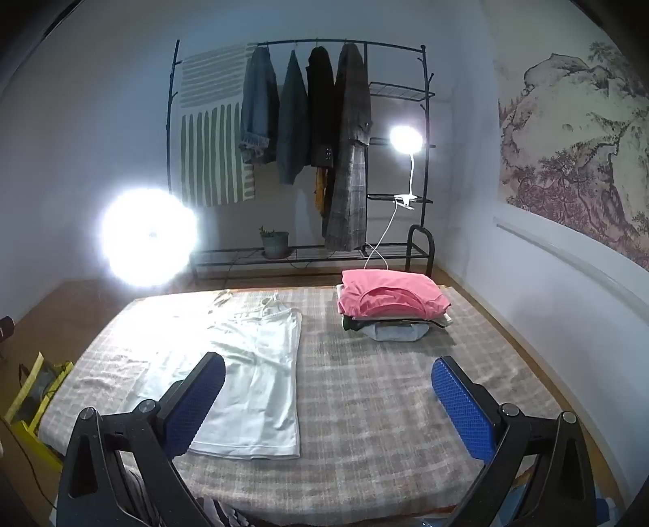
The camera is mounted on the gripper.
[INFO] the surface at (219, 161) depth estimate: 112 cm
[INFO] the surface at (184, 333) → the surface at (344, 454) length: 51 cm
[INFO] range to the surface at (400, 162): 154 cm
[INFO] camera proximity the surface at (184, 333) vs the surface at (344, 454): The surface at (344, 454)
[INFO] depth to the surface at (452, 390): 9 cm
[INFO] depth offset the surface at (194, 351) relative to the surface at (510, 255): -49 cm
